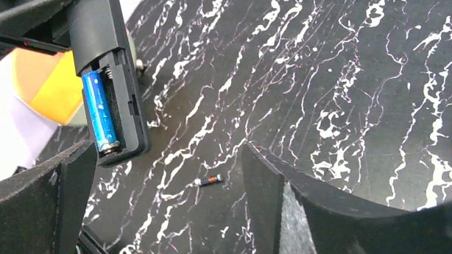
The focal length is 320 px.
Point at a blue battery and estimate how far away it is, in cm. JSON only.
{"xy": [108, 143], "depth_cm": 16.0}
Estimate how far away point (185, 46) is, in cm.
66.8
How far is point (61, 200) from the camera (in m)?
0.108
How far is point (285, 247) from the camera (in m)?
0.088
